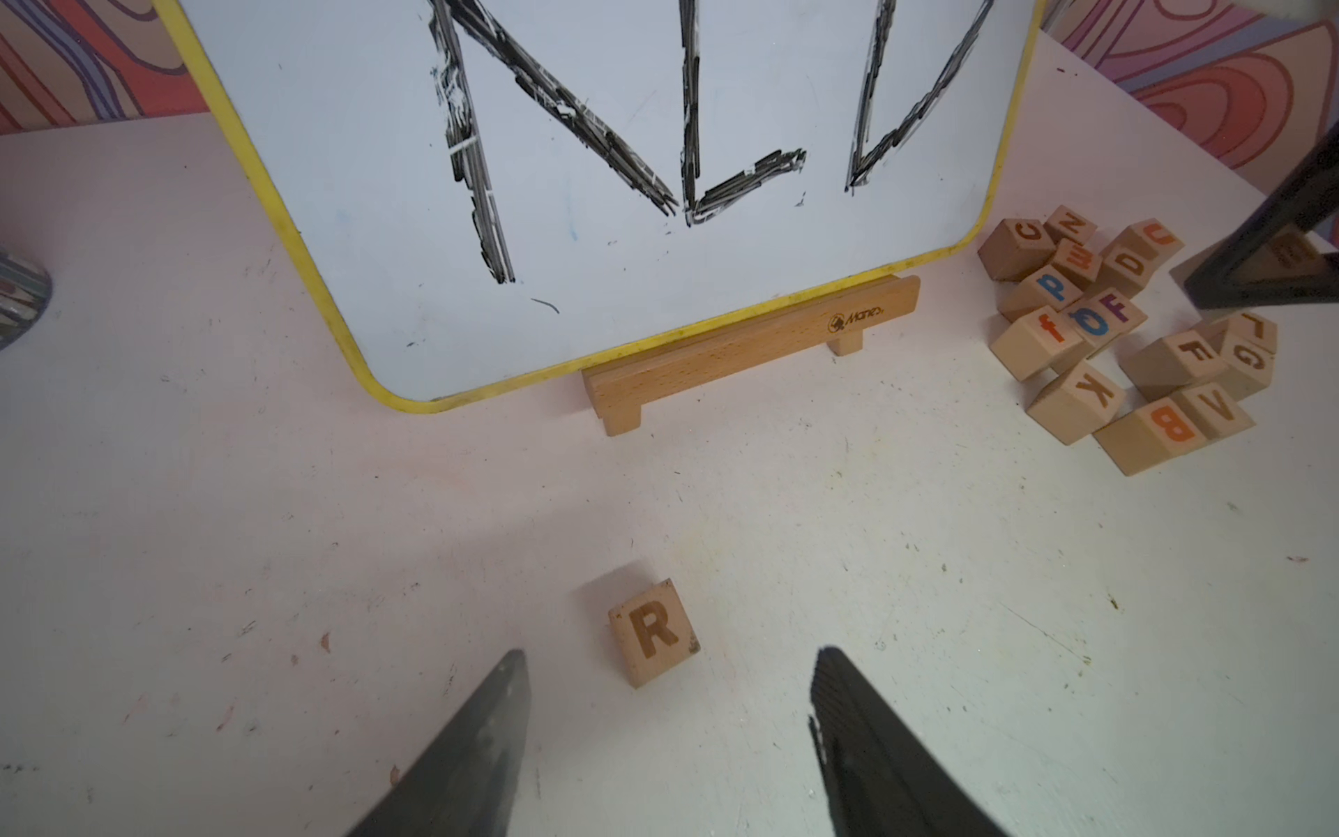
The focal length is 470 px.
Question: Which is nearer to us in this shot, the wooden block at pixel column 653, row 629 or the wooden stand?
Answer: The wooden block

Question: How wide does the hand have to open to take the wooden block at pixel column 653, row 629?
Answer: 3 centimeters

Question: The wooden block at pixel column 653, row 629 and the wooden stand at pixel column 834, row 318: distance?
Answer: 17 centimeters

